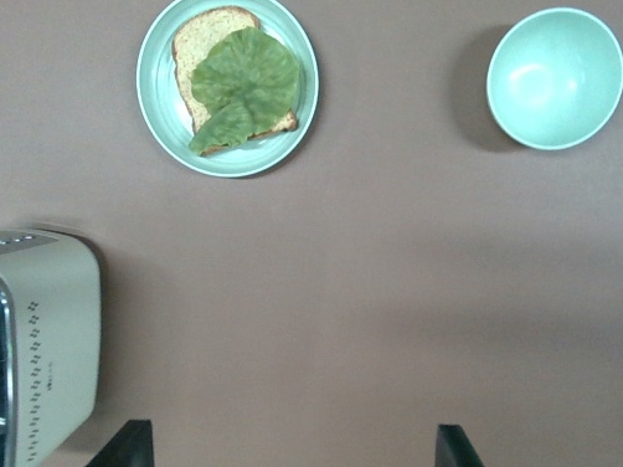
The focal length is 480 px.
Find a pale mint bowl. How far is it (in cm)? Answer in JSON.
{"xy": [556, 77], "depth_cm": 52.1}
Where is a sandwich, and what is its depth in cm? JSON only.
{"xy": [230, 85], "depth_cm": 51.3}
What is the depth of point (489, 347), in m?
0.590
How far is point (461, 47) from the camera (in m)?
0.529
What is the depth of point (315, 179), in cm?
56.1
